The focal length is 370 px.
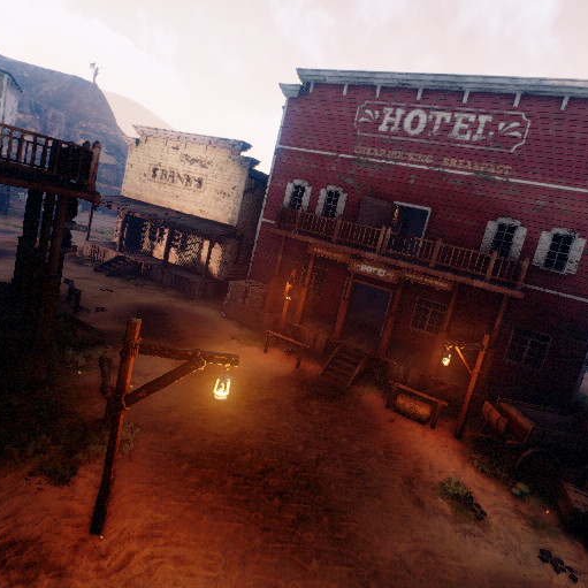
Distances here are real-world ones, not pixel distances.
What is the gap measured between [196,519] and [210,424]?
2909mm

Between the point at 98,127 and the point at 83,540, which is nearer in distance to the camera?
the point at 83,540

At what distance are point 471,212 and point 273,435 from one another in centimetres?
1204

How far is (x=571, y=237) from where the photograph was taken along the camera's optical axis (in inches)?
526

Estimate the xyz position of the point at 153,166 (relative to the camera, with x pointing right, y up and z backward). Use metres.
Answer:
(-8.99, 8.33, -24.07)

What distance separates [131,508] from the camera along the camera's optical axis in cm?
662

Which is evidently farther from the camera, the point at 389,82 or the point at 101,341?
the point at 389,82

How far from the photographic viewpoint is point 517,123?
45.9 feet

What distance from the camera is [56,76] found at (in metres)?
67.2

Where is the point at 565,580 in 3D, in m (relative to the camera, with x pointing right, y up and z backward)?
(5.10, -5.35, -6.85)

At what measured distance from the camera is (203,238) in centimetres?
2230

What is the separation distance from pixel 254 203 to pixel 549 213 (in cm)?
1500

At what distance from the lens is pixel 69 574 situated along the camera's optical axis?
540 cm

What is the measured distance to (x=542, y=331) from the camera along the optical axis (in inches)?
553

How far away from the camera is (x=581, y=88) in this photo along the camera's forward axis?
12.7 m

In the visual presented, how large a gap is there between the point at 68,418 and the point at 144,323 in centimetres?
693

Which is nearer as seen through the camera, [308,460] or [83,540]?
[83,540]

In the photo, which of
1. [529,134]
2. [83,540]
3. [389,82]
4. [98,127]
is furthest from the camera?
[98,127]

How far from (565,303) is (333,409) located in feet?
32.9

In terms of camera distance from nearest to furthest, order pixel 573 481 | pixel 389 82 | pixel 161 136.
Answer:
1. pixel 573 481
2. pixel 389 82
3. pixel 161 136

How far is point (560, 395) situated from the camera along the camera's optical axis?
45.6ft

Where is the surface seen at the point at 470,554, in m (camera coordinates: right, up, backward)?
(3.37, -4.93, -7.06)

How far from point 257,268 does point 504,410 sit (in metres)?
13.8
